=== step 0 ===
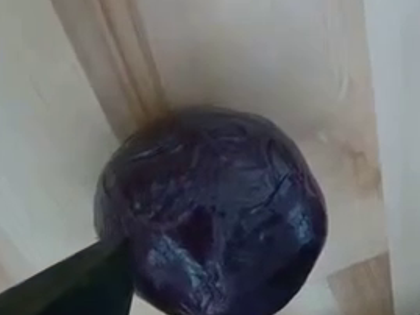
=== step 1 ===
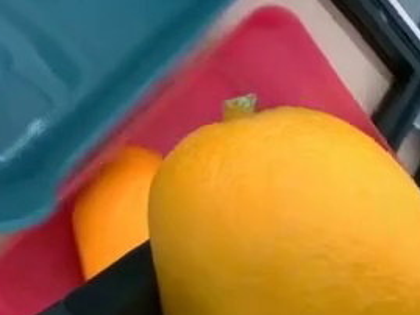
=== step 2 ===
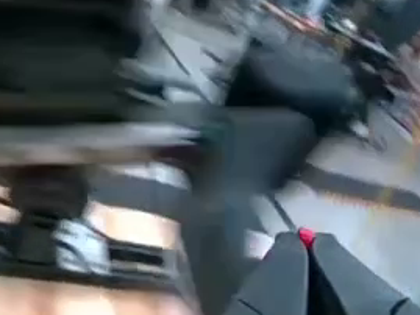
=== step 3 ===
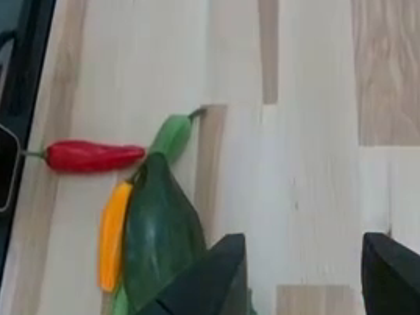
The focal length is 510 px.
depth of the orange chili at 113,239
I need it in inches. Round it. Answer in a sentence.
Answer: Its depth is about 10 inches.
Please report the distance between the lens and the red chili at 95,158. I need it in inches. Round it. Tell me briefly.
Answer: 11 inches.
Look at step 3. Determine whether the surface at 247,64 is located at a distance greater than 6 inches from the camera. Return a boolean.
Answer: True
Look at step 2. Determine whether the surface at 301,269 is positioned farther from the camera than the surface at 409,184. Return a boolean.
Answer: False
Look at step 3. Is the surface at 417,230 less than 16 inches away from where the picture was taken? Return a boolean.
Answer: True
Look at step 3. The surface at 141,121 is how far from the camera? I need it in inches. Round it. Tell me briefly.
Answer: About 12 inches.
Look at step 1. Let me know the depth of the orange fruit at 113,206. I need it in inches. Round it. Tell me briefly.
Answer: 8 inches or so.
